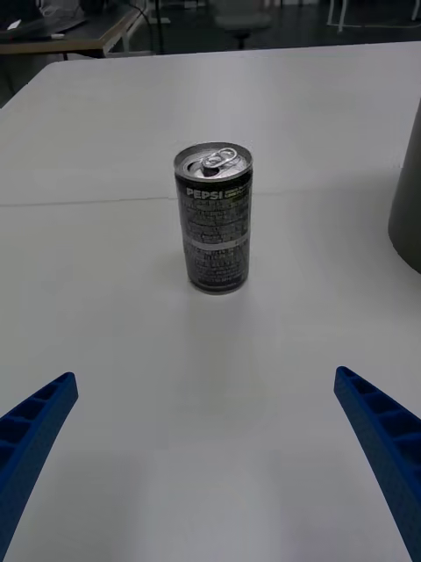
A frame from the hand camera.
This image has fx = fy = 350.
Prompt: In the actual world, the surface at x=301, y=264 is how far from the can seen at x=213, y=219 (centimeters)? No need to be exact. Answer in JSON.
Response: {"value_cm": 11}

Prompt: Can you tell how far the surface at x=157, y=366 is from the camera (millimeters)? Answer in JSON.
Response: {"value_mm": 239}

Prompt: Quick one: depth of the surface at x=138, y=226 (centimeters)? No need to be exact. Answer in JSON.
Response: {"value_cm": 35}

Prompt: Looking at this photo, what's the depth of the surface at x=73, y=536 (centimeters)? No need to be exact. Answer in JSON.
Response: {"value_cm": 17}

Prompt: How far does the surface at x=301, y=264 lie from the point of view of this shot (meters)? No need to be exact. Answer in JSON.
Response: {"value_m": 0.30}

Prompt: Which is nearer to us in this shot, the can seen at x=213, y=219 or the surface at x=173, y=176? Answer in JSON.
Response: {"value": "can seen at x=213, y=219"}

